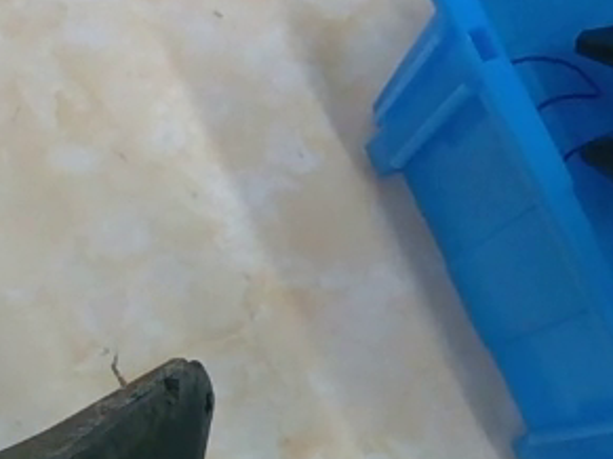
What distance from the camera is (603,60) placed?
328 mm

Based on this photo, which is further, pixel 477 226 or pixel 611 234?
pixel 611 234

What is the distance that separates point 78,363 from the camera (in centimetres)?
33.9

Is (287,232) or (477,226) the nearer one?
(477,226)

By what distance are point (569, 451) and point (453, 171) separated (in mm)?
112

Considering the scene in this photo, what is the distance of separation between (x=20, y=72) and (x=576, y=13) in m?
0.219

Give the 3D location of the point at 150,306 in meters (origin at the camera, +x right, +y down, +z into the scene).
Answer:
(-0.056, 0.029, 0.350)

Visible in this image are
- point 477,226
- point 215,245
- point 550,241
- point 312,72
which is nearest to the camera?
point 550,241

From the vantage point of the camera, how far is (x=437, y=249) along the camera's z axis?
1.252 feet

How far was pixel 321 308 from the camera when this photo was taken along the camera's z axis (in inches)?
14.31

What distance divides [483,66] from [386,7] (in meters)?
0.137

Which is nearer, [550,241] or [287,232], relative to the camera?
[550,241]

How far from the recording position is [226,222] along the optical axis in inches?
14.38

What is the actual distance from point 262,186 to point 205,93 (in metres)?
0.044

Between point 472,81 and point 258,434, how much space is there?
0.504 feet

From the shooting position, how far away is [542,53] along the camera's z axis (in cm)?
39.9

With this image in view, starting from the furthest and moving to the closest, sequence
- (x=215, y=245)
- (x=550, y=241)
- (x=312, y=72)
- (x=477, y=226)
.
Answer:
1. (x=312, y=72)
2. (x=215, y=245)
3. (x=477, y=226)
4. (x=550, y=241)

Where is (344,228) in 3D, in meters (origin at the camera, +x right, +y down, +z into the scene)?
(0.017, 0.000, 0.375)

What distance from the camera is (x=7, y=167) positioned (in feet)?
1.160

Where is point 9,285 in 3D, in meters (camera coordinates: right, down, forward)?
(-0.102, 0.020, 0.342)

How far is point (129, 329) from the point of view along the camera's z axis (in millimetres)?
346

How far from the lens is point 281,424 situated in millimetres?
348

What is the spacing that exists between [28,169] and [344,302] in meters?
0.126
